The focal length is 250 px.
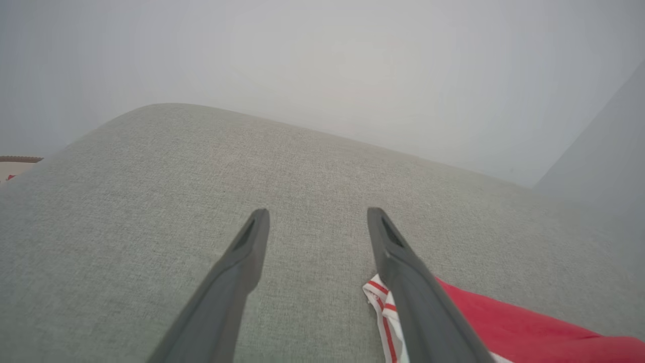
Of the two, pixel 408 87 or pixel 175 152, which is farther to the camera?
pixel 408 87

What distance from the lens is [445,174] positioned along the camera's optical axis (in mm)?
359

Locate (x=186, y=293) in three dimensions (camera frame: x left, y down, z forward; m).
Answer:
(0.096, 0.084, 0.171)

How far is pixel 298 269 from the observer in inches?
7.88

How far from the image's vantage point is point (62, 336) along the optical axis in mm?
138

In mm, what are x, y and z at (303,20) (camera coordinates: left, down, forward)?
(39, -322, 507)

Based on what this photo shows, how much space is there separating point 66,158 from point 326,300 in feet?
1.028

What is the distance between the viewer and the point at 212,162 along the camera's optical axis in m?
0.291

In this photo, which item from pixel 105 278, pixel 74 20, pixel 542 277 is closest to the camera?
pixel 105 278

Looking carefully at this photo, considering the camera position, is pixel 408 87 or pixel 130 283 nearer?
pixel 130 283

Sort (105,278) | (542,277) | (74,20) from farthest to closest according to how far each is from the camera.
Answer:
(74,20), (542,277), (105,278)

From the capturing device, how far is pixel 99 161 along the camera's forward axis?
0.262 meters

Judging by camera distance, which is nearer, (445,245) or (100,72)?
(445,245)

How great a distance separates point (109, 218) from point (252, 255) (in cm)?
20.2

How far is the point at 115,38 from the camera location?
54.0cm

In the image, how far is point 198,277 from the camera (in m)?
0.180

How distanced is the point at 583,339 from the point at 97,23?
3.069 feet

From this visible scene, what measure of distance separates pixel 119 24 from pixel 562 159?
1.151 meters

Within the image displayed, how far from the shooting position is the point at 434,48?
1.731 ft

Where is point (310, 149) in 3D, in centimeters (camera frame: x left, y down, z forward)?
(1.6, -3.5, 35.2)

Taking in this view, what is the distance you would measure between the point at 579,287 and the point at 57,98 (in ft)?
3.679

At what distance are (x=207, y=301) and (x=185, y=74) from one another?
2.163 feet

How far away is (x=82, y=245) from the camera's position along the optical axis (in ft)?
0.593
